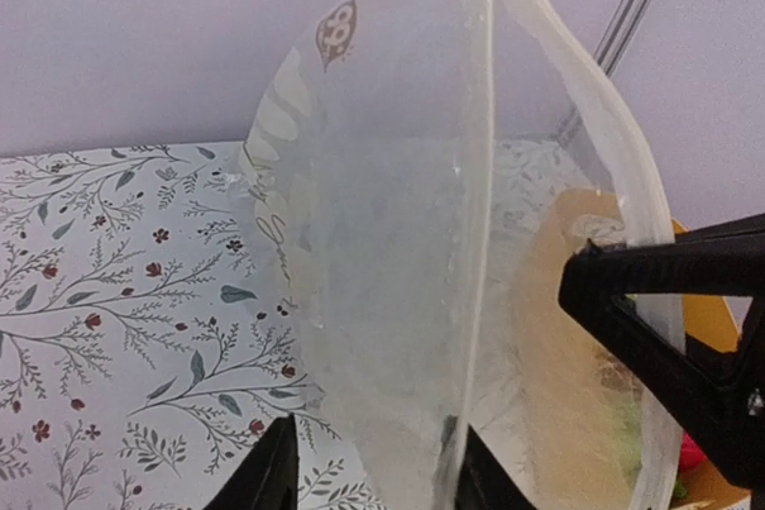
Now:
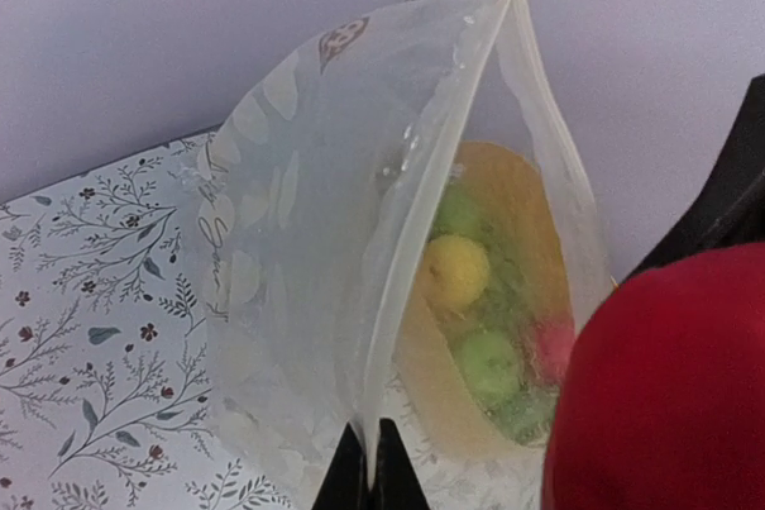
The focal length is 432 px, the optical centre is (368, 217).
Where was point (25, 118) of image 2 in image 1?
[213, 69]
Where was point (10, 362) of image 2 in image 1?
[128, 291]
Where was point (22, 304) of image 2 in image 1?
[158, 241]
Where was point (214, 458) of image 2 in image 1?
[316, 451]
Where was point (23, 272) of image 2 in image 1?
[168, 212]
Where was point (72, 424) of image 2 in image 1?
[175, 371]
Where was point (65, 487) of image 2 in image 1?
[141, 431]
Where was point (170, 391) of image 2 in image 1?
[291, 371]
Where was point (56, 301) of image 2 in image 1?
[196, 249]
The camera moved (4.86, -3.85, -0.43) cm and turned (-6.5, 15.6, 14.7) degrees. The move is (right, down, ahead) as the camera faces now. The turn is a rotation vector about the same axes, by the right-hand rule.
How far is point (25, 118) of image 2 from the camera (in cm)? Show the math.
In image 1: (213, 69)
Lens distortion: too large to triangulate
Depth by eye ≈ 35.3 cm
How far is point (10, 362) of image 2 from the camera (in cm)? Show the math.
In image 1: (128, 291)
Lens distortion: too large to triangulate
Depth by eye ≈ 28.2 cm
